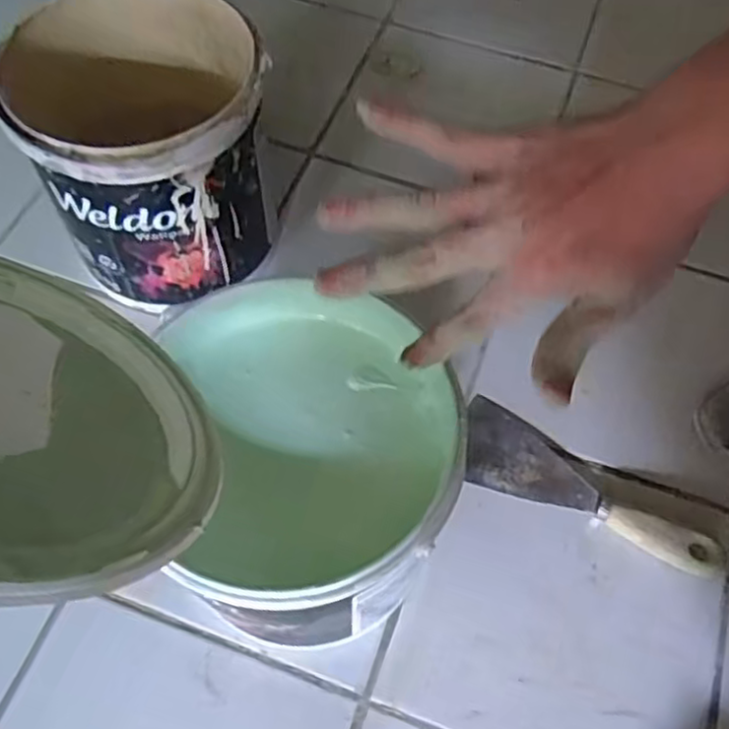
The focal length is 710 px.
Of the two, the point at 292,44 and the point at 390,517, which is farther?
the point at 292,44

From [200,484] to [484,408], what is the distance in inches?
12.95

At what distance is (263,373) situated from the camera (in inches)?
16.35

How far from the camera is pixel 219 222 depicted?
528mm

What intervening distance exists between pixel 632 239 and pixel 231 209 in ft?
1.053

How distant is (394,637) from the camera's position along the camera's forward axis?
48.1cm

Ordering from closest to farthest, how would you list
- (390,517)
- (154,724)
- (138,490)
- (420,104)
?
(138,490) < (390,517) < (154,724) < (420,104)

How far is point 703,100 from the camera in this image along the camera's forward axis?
0.880 feet

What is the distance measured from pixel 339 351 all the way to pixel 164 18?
1.019 feet

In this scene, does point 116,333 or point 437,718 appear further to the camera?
point 437,718

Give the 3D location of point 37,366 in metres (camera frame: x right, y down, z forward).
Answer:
(-0.130, 0.001, 0.285)

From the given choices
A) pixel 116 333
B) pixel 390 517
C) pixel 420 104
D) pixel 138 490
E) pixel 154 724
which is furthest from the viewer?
pixel 420 104

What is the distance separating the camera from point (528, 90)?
2.530ft

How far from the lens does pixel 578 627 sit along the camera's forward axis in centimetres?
49.1

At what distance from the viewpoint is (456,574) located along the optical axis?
50.3 cm

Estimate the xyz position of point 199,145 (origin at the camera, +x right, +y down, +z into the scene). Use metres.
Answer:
(-0.105, -0.140, 0.455)

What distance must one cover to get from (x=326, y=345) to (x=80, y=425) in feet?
0.586

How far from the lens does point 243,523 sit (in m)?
0.394

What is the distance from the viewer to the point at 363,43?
30.41 inches

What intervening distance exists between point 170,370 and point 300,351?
0.112 metres

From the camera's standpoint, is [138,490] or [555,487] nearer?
[138,490]

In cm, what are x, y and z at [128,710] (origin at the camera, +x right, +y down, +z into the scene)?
(-15.0, 22.0, 45.3)

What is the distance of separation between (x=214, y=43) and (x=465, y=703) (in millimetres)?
514
